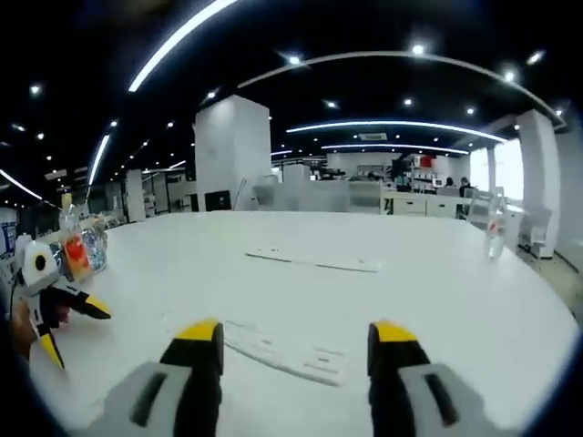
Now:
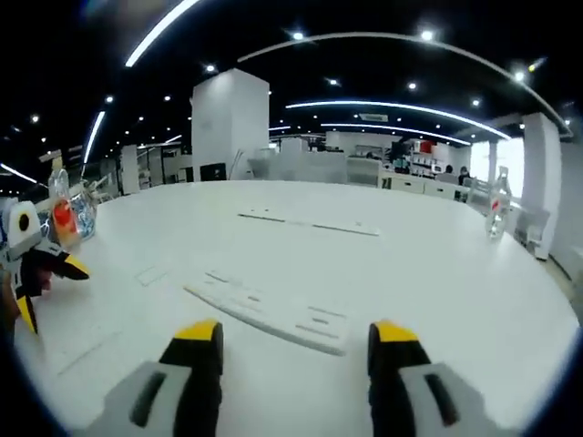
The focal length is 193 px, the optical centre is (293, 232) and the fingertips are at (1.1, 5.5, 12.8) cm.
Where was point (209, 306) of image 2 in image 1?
[229, 348]
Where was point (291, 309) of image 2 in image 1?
[299, 349]
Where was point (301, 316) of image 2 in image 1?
[308, 356]
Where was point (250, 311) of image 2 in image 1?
[263, 353]
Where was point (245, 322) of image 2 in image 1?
[259, 362]
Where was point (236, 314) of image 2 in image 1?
[252, 355]
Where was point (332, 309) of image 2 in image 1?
[334, 349]
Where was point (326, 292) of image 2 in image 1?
[329, 334]
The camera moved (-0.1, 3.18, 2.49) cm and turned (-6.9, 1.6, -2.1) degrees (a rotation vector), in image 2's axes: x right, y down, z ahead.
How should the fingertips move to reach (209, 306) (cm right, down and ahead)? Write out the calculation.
Match in image 1: (229, 348)
Lens distortion: too large to triangulate
Estimated depth ~ 15.5 cm
Right of the camera ~ -7.6 cm
Down from the camera ~ 6.8 cm
From the fingertips = (right, down, depth) - fingertips = (-7.6, 6.8, 15.5) - (1.1, 5.5, 12.8) = (-8.7, 1.3, 2.7) cm
Between the fingers? no
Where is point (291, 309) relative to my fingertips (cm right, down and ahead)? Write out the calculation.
Match in image 1: (299, 349)
Lens distortion: too large to triangulate
Estimated depth ~ 15.7 cm
Right of the camera ~ -0.2 cm
Down from the camera ~ 6.6 cm
From the fingertips = (right, down, depth) - fingertips = (-0.2, 6.6, 15.7) - (1.1, 5.5, 12.8) = (-1.3, 1.1, 2.9) cm
Between the fingers? no
